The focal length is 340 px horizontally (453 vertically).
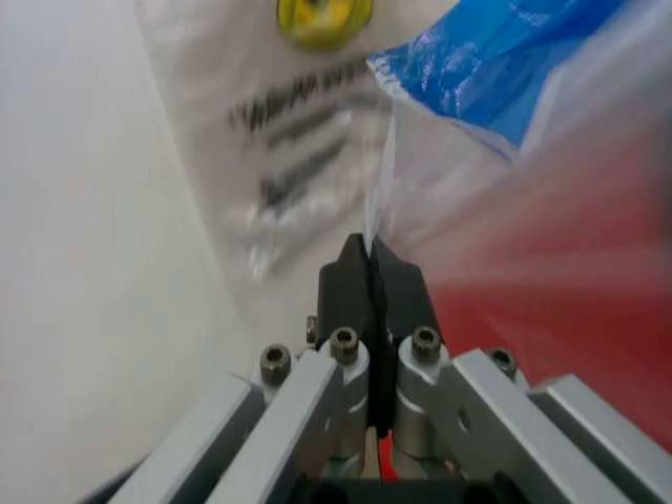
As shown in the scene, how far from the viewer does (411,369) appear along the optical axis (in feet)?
0.29

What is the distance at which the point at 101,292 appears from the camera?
298mm

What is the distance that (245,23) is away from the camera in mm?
273

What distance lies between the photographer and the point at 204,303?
14.00 inches

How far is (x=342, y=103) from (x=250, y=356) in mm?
247

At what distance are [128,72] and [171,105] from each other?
3.3cm

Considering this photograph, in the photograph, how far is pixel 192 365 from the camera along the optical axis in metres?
0.38

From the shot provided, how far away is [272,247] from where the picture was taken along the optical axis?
358mm

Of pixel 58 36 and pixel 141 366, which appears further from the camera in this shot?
pixel 141 366

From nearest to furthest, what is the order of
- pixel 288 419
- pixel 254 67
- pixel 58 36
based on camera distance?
pixel 288 419 → pixel 58 36 → pixel 254 67

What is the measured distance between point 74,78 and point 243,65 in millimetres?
121

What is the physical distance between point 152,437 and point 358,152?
1.100ft

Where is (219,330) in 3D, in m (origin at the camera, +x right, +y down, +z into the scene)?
(-0.127, 0.063, 0.378)

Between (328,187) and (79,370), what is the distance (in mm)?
278

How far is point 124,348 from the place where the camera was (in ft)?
1.07

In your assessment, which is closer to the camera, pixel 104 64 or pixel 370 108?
pixel 104 64

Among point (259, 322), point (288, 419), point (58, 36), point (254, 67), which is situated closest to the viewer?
point (288, 419)

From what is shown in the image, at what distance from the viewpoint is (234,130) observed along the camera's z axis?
0.30 m

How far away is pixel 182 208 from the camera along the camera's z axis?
0.31 m

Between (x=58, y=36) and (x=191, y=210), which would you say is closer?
(x=58, y=36)

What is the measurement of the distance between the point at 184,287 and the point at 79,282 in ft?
0.28

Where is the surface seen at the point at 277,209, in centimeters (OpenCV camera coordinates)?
(-5.9, -3.5, 35.7)

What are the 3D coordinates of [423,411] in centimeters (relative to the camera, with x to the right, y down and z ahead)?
(2.4, 3.1, 9.0)
